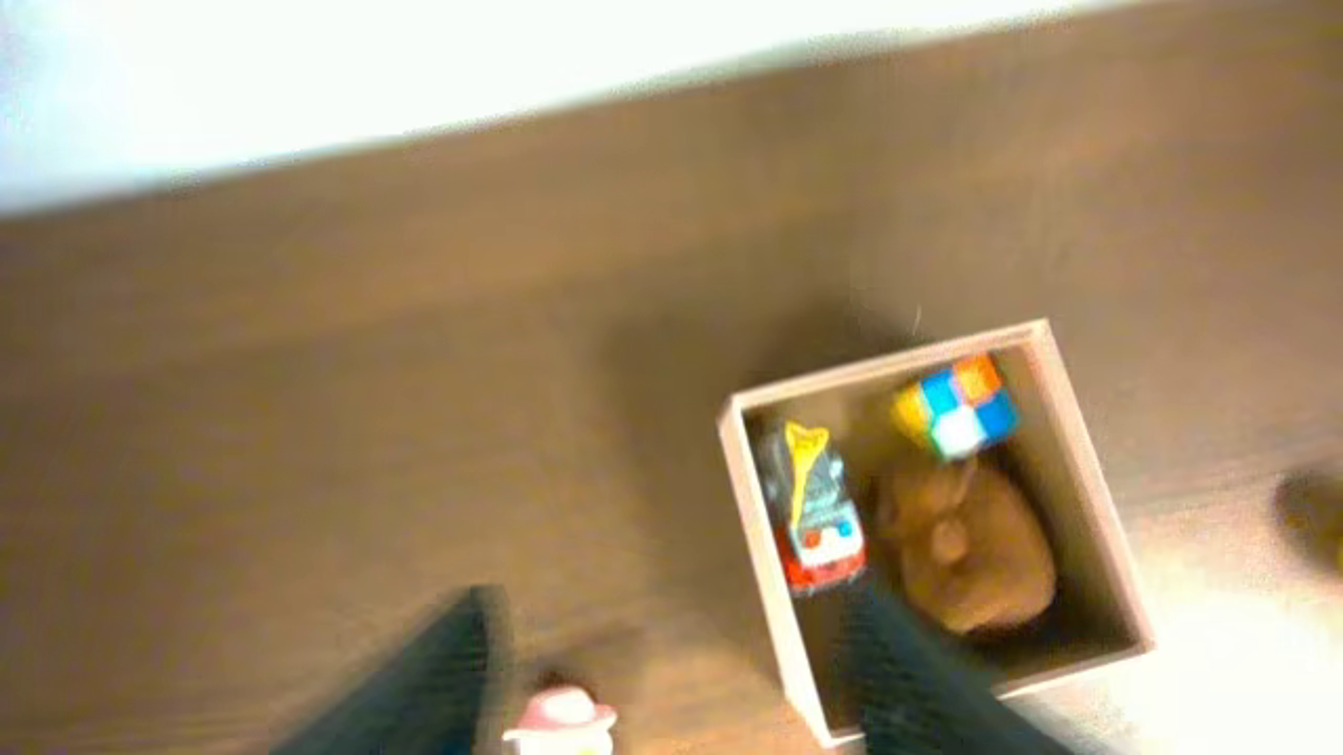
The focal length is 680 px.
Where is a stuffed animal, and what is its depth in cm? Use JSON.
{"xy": [957, 525], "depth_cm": 40.1}
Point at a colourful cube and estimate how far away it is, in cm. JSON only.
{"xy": [953, 410], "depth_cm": 43.4}
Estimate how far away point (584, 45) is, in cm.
49.1
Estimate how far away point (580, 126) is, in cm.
54.4
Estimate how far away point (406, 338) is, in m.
0.504
